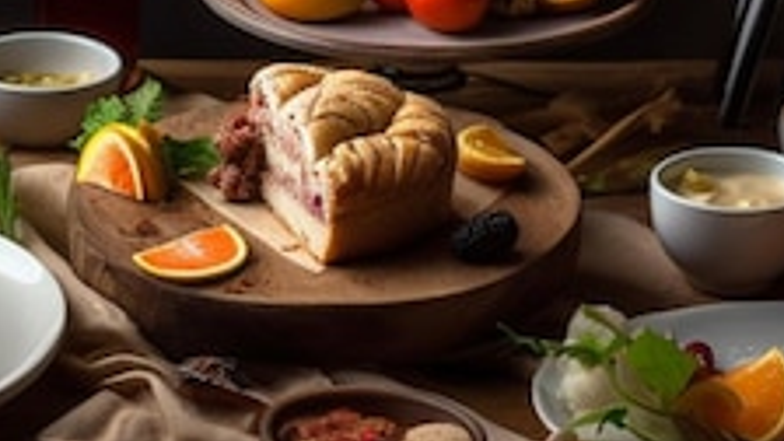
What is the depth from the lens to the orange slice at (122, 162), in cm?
227.3
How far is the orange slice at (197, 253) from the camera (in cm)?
211.9
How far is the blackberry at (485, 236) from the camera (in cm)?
211.3
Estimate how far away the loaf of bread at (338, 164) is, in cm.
215.6
